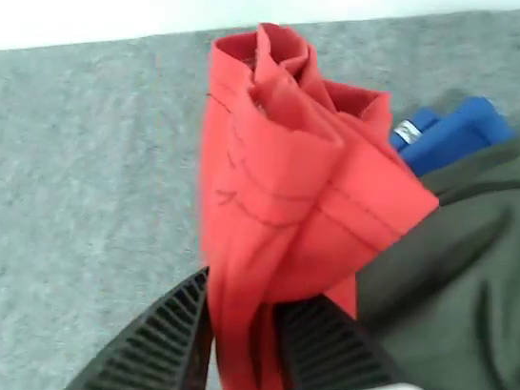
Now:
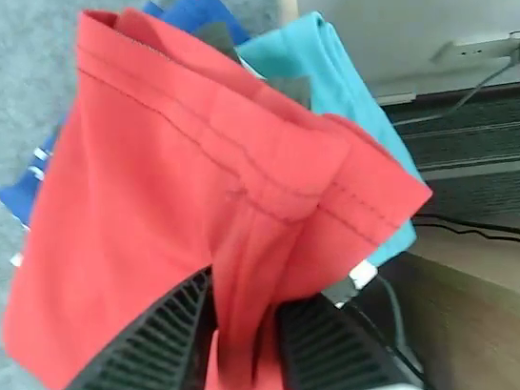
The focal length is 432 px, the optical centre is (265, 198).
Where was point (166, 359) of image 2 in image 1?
on the gripper
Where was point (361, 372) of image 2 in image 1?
on the gripper
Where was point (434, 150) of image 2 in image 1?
out of view
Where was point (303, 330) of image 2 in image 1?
on the gripper
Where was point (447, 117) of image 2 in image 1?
out of view
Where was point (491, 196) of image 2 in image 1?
out of view
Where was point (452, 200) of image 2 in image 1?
out of view
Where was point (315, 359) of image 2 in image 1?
on the gripper
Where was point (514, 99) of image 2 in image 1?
out of view
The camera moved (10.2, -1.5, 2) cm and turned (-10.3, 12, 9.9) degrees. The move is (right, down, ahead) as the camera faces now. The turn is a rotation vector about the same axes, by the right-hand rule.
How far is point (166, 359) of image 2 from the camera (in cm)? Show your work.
Same point in image 1: it moves with the camera, so can't triangulate
Estimated depth: about 9.0 cm
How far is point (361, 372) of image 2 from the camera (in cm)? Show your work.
Same point in image 1: it moves with the camera, so can't triangulate
Estimated depth: about 8.5 cm
